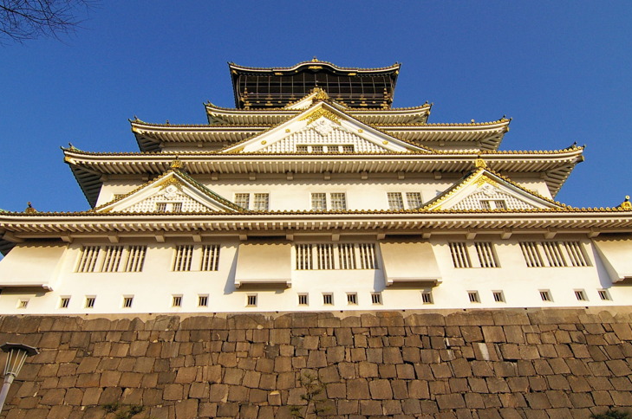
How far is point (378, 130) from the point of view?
1911 centimetres

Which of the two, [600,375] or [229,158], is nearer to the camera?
[600,375]

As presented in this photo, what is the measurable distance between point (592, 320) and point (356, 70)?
1942 centimetres

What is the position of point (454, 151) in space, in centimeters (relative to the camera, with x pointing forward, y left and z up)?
(1738, -538, 225)

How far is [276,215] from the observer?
43.2ft

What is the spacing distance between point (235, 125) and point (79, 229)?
359 inches

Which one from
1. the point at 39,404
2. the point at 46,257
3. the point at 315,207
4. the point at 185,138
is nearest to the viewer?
the point at 39,404

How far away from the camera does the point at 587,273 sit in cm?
1360

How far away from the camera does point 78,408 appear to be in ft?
34.6

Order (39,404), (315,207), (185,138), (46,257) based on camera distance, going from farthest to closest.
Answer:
(185,138), (315,207), (46,257), (39,404)

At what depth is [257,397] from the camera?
1079 cm

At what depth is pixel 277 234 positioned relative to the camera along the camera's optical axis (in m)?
13.7

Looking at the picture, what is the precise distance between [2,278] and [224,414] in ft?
25.1

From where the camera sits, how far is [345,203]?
16897 millimetres

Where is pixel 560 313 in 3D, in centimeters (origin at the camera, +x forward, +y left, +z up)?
(1279, -695, -297)

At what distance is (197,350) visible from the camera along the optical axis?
11.6m

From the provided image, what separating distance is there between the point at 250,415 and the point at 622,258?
11.8 m

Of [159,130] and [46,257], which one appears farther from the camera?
[159,130]

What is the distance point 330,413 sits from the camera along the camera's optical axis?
1049 cm

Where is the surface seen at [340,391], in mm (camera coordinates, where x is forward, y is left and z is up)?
(10902, -587, -4491)

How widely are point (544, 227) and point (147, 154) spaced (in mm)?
14285

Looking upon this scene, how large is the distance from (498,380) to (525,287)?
3173 mm

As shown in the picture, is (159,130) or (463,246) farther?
(159,130)
